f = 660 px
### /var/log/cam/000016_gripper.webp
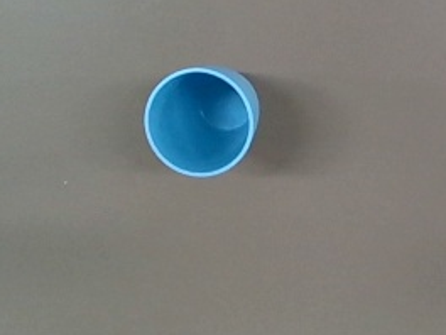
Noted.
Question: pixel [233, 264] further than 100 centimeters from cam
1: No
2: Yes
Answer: 1

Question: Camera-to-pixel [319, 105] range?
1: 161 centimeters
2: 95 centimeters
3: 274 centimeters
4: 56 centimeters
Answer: 4

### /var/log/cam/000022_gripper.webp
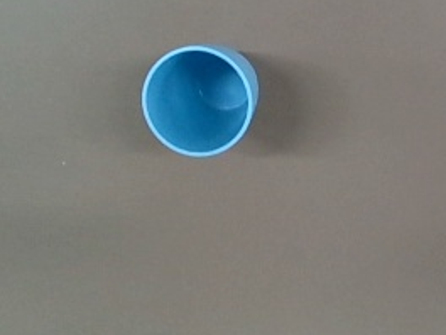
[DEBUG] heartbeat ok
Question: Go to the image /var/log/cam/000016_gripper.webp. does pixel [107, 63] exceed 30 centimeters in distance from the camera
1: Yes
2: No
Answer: 1

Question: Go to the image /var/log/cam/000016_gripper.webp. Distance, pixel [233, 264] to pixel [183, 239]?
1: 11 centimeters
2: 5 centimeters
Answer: 2

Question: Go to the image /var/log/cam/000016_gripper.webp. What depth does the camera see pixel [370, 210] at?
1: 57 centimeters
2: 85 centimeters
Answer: 1

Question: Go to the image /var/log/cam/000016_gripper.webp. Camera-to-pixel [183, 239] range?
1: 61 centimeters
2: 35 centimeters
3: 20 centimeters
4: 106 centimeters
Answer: 1

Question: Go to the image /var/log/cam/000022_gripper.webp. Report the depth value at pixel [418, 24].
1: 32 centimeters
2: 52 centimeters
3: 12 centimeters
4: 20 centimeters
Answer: 2

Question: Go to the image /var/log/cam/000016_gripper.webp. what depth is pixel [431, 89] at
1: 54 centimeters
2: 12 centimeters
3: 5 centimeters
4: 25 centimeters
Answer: 1

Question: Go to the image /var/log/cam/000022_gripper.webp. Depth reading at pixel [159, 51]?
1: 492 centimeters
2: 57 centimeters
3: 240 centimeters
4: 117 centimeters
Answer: 2

